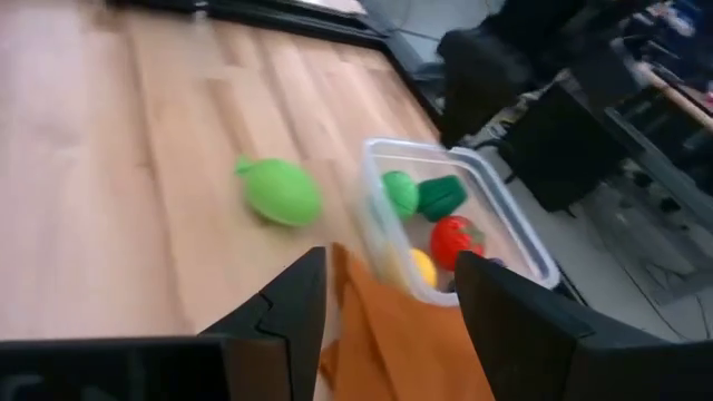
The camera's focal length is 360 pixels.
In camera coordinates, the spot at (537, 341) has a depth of three inches.
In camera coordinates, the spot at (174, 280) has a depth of ten inches.
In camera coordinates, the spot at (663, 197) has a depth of ninety-eight inches.
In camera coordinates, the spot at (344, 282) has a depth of eleven inches.
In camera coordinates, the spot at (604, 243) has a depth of ninety-seven inches.
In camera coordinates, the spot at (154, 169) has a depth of twelve inches.
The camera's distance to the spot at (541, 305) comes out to three inches.
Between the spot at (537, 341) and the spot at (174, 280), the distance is ten inches.
